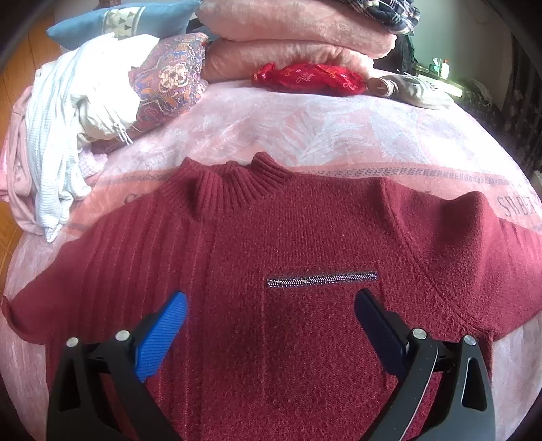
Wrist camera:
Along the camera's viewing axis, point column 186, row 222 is 0.198 meters out.
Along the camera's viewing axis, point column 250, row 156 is 0.268 meters out.
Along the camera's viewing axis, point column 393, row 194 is 0.176 meters out.
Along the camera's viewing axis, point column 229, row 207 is 0.200 meters out.
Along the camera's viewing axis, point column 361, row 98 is 0.368 meters out.
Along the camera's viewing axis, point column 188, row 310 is 0.148 meters out.
